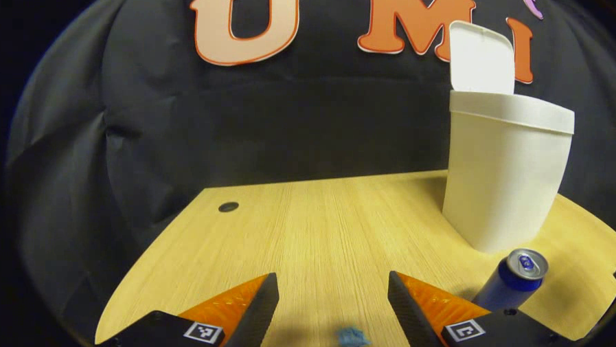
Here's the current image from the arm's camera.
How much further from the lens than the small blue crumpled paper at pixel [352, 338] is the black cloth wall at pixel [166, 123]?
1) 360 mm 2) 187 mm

1)

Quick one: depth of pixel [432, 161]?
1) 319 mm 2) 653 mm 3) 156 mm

2)

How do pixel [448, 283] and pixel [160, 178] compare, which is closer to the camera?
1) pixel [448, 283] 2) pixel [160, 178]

1)

